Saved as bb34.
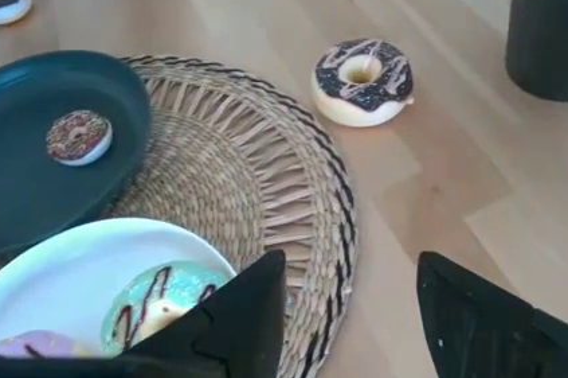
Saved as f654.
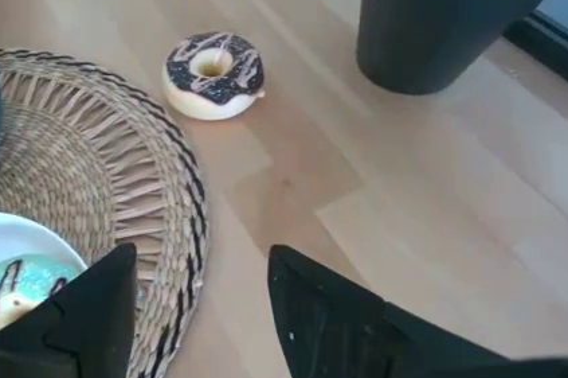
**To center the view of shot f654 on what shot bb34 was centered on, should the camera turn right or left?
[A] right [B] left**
B

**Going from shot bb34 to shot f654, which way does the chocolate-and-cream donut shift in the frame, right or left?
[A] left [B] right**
A

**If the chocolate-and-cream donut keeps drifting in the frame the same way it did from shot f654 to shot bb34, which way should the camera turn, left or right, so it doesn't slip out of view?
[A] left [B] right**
B

